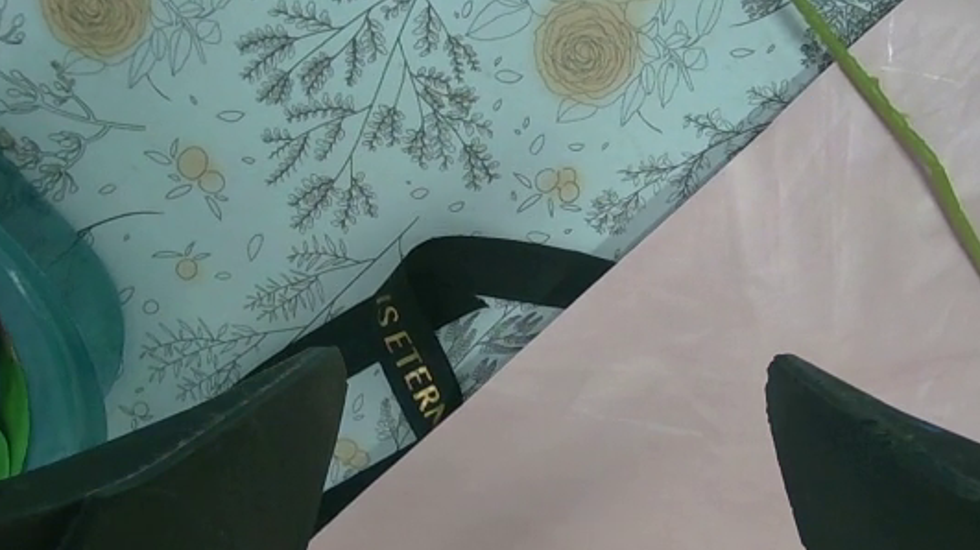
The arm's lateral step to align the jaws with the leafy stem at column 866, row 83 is 5 in right.
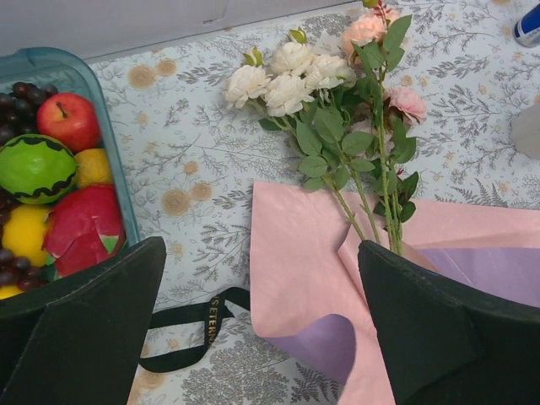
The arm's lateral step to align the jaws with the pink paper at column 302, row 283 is 2 in right.
